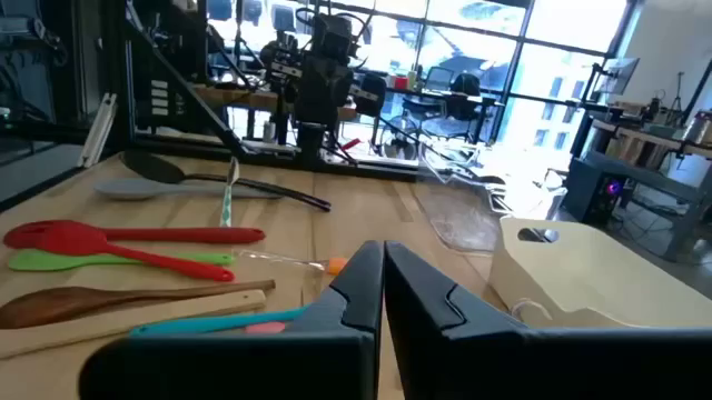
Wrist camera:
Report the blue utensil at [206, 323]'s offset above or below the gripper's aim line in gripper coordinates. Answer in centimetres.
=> Go 15.7 centimetres down.
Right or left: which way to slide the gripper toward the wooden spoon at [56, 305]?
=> That's left.
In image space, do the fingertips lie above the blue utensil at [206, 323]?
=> Yes.
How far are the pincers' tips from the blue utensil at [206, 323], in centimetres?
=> 26.2 centimetres, roughly.
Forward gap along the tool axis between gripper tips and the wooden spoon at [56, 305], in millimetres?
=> 150 millimetres from the fingertips.
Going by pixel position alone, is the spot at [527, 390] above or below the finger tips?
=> In the picture, the spot at [527, 390] is below the finger tips.
